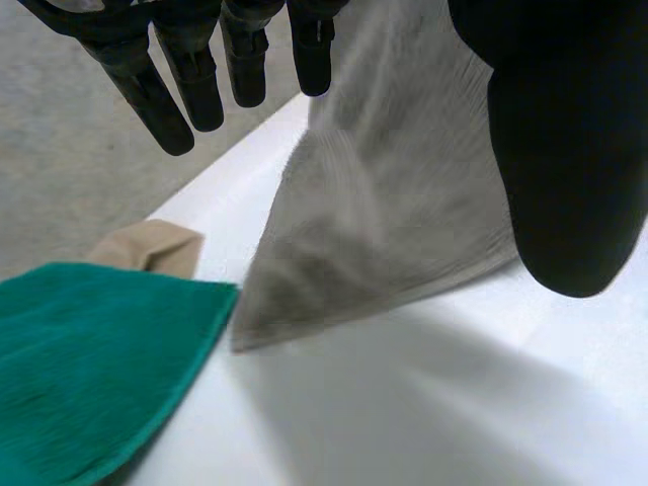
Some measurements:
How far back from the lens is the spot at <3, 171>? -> I'd estimate 43.7 centimeters.
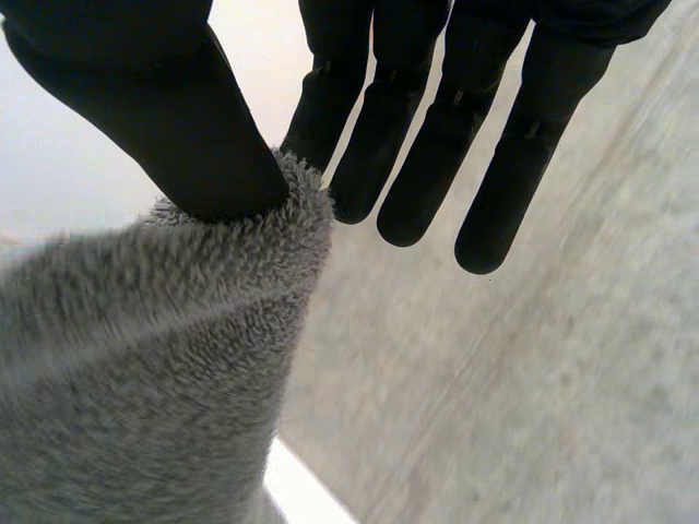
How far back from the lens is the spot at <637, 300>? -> I'd estimate 56.4 centimeters.
